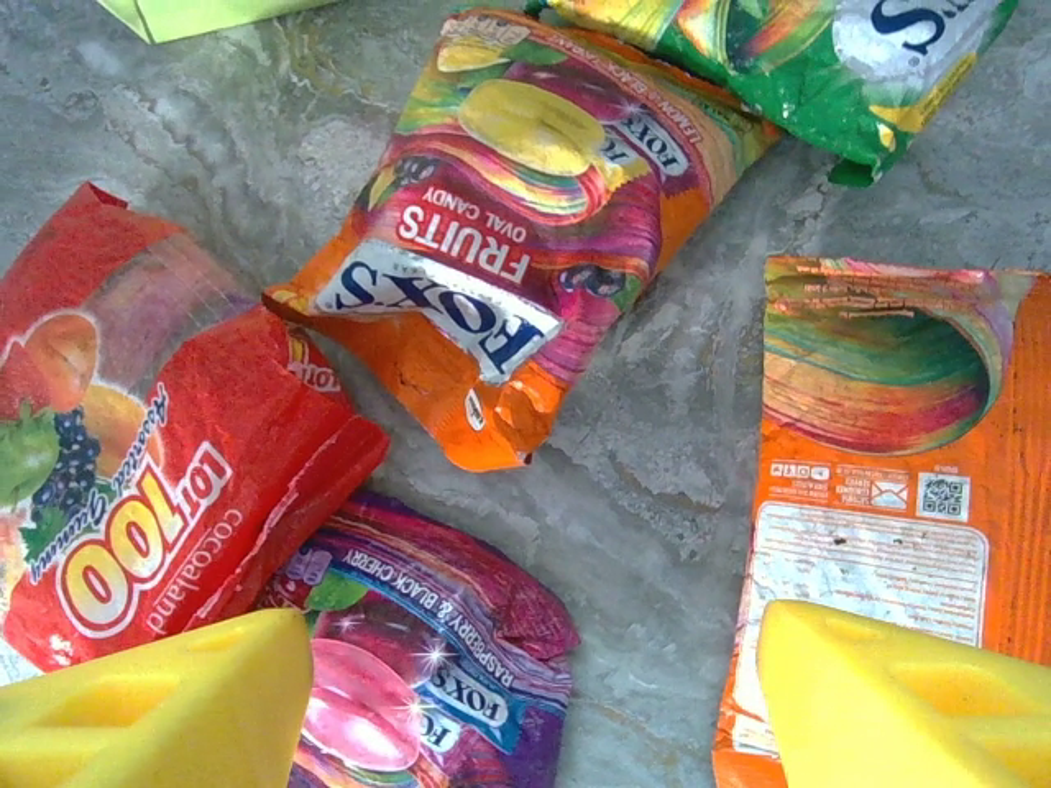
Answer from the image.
Give the depth of the orange packet seen at x=552, y=163 relative to the camera. (Unit: cm)
19.9 cm
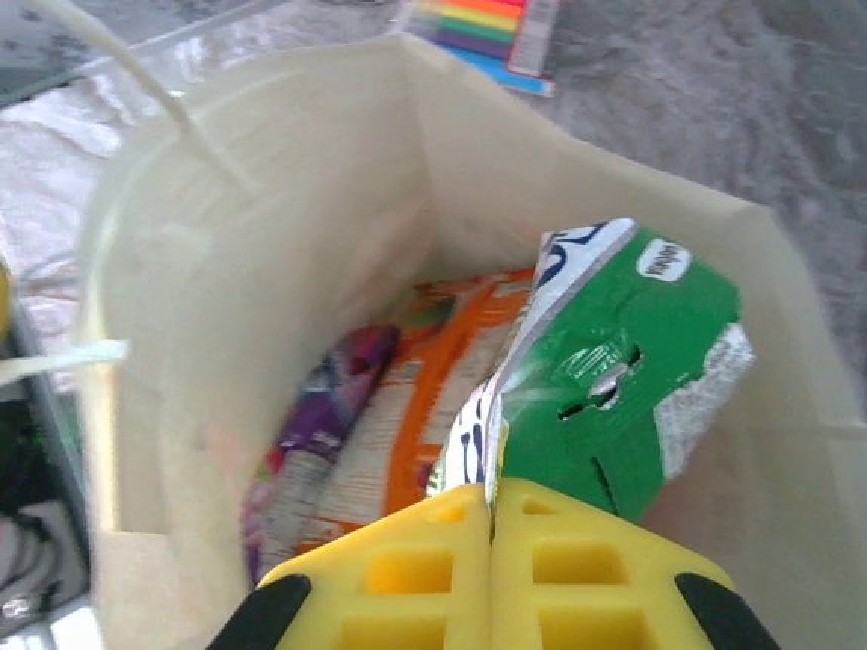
Give the depth of the purple packet seen at x=340, y=384 relative to the camera. (Unit: cm)
27.7 cm
